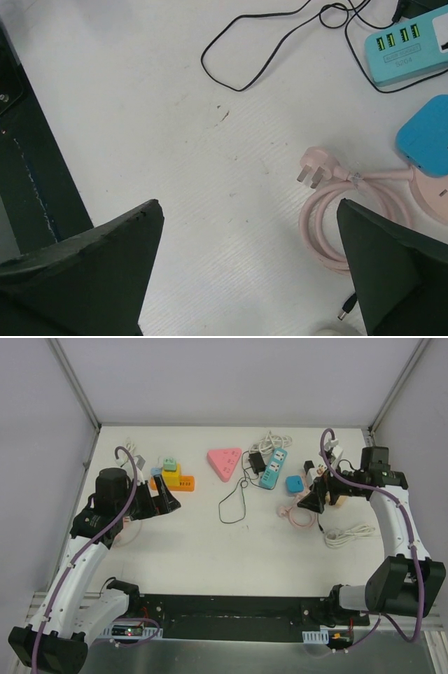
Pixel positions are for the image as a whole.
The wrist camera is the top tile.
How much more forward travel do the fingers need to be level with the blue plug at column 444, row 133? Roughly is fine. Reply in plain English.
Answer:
Looks like 0.11 m.
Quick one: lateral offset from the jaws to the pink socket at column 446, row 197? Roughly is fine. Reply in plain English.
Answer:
For the pink socket at column 446, row 197: 0.17 m to the right.
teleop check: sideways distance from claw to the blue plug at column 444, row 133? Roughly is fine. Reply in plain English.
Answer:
That's 0.17 m to the right.
